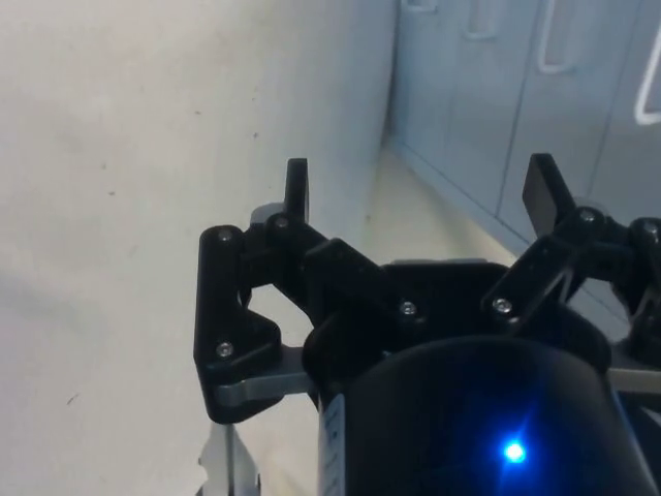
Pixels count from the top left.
**Camera-to-spot at (61, 454) range? I need it in centimeters.**
65.2 centimetres

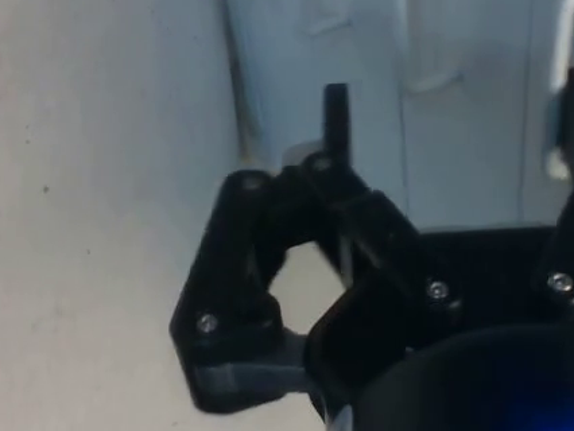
**Camera-to-spot at (280, 88) range? I need it in centimeters.**
47.0 centimetres

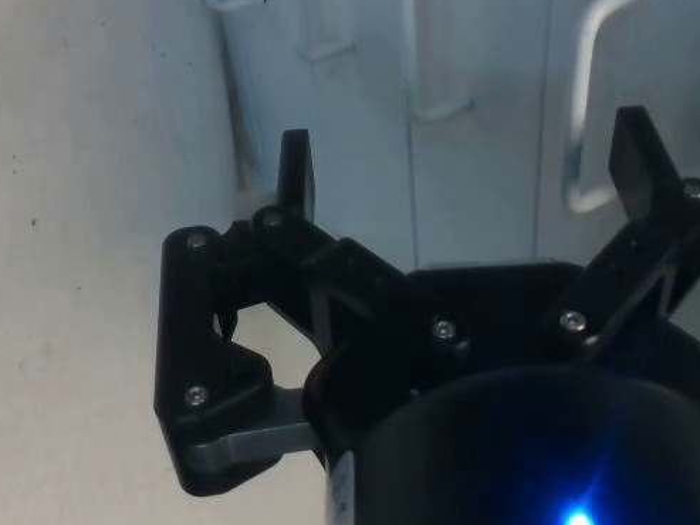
**Camera-to-spot at (413, 253) range? I need it in centimeters.**
41.0 centimetres

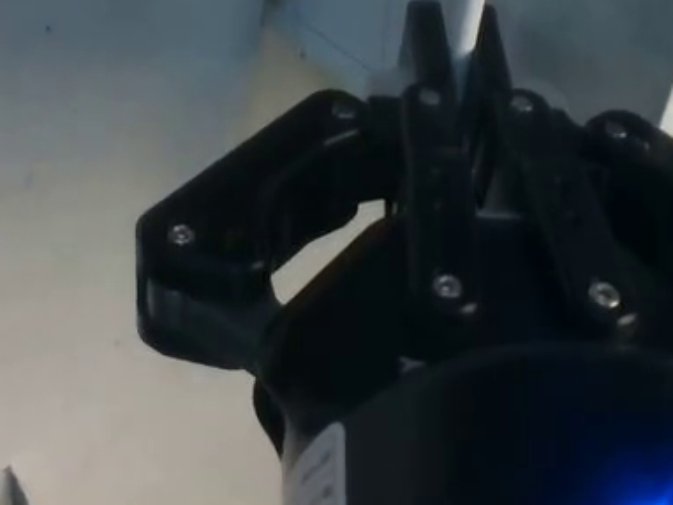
**Camera-to-spot at (43, 275) range? I need it in centimeters.**
60.8 centimetres

